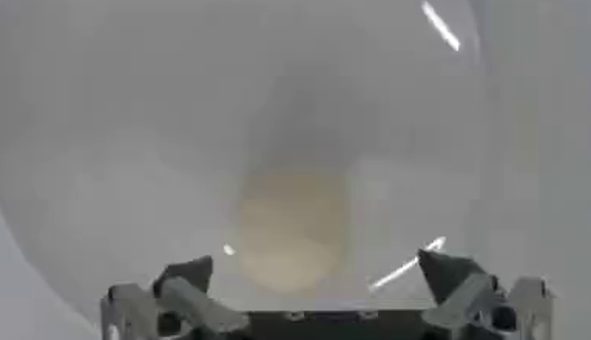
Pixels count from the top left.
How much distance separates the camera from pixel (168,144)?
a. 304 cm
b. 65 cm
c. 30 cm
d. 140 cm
c
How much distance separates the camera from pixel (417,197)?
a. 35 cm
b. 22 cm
a
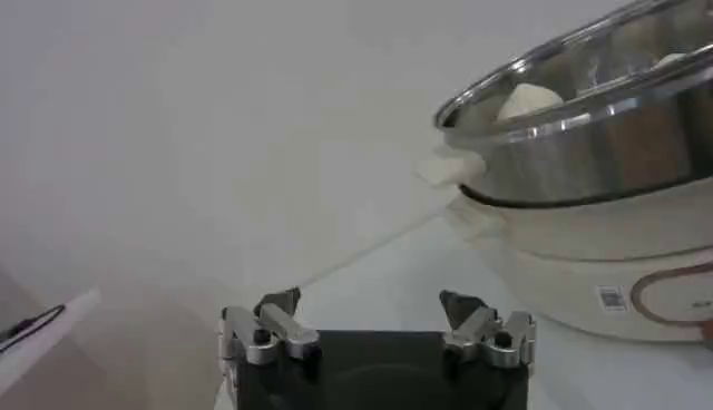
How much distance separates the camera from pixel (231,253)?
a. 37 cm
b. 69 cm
b
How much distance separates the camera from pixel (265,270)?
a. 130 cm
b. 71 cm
b
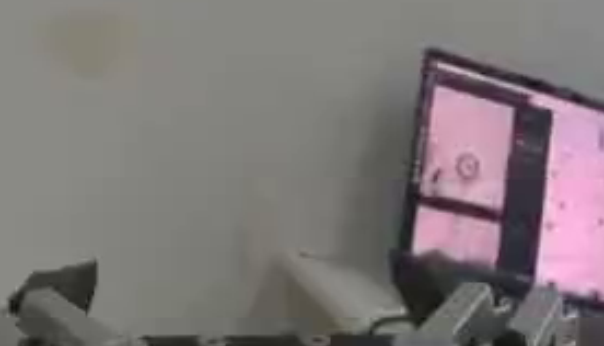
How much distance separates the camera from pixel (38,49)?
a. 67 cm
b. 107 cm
a
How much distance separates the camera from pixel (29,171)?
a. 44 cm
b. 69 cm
b
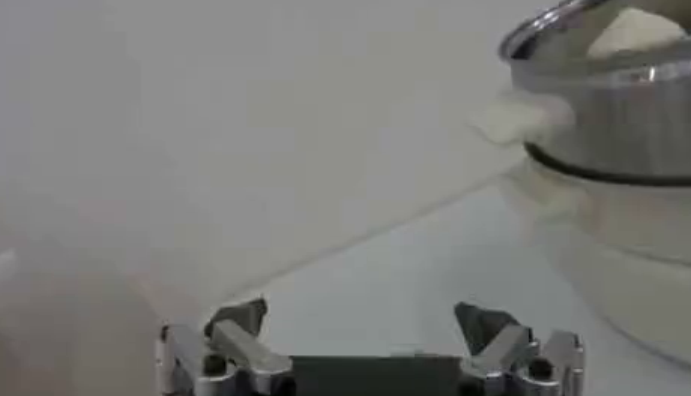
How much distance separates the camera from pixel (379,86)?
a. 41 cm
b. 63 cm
b
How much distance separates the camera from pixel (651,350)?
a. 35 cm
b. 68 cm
a
